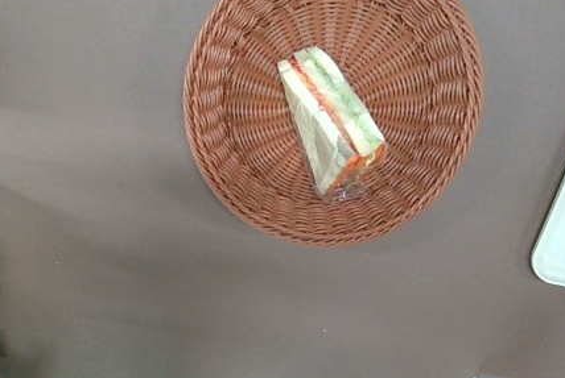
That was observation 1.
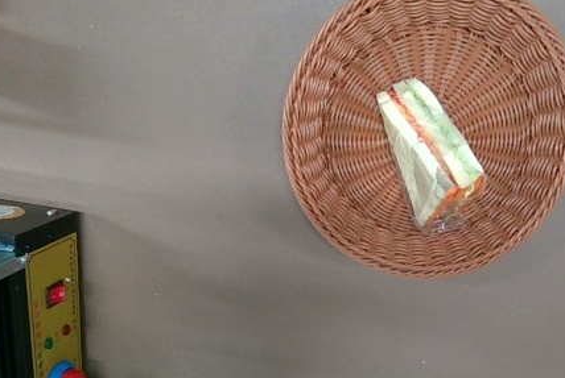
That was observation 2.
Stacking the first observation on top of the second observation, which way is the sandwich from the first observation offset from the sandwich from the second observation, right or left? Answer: Left
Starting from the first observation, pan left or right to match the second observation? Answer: Left
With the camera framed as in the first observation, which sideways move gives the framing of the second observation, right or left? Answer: Left
